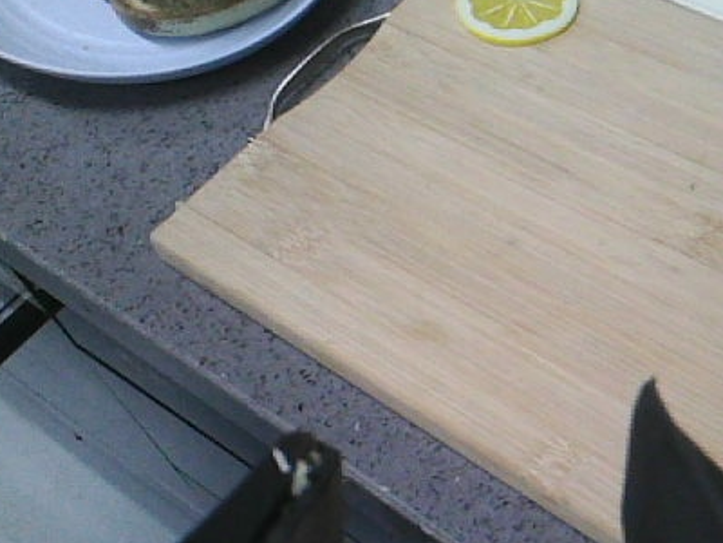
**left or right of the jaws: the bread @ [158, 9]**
Left.

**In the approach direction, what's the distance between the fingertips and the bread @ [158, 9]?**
13 inches.

